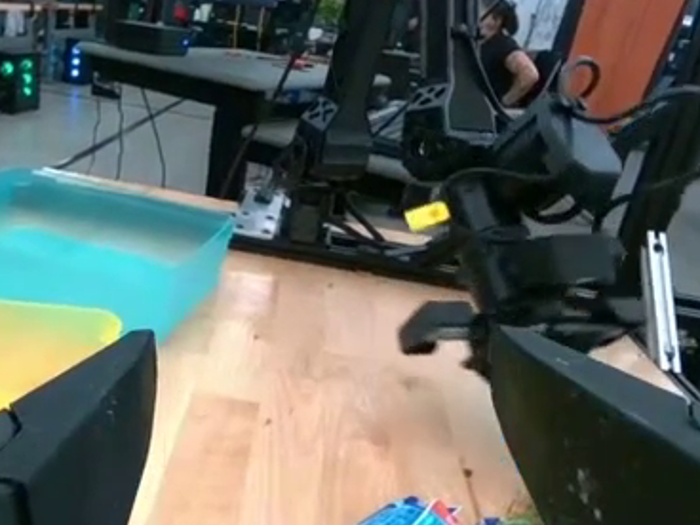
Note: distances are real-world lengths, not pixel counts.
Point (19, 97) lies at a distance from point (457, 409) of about 476 cm.
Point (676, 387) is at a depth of 64 cm.
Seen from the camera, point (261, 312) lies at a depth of 59 cm.
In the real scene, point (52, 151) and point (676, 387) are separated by 373 cm, point to point.
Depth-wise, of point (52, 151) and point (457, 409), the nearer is point (457, 409).
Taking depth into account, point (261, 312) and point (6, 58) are 459 cm apart.
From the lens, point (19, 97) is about 429 cm away.
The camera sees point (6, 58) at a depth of 416 cm.
